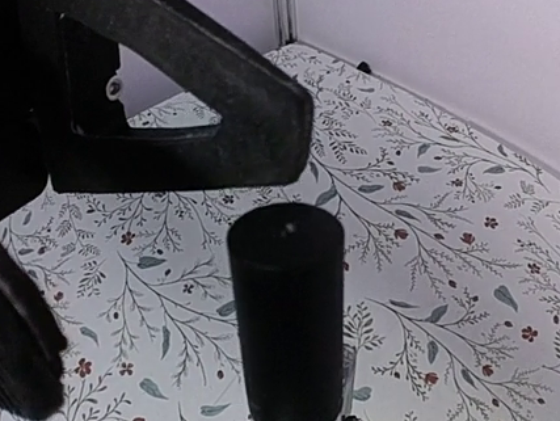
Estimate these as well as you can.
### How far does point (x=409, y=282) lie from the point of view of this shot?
Roughly 16.6 inches.

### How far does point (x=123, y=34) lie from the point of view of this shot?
Roughly 2.8 inches.

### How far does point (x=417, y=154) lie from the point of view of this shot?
Roughly 21.7 inches.

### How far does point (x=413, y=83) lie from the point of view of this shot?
Roughly 26.3 inches.

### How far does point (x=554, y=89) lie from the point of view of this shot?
Roughly 18.8 inches.

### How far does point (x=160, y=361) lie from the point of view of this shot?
Roughly 15.2 inches.

